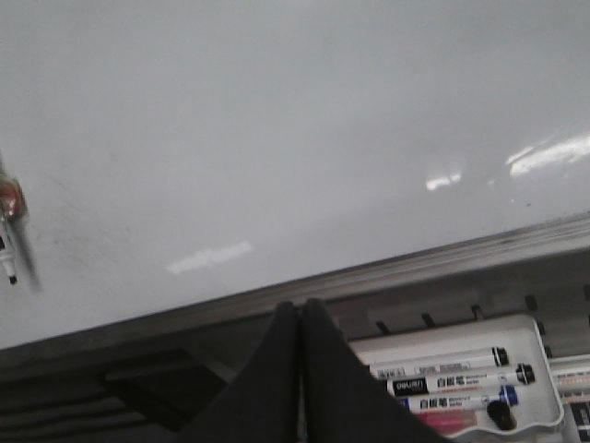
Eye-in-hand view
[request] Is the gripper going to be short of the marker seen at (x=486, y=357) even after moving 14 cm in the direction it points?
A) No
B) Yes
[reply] B
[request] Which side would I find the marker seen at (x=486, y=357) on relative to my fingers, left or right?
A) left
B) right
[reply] B
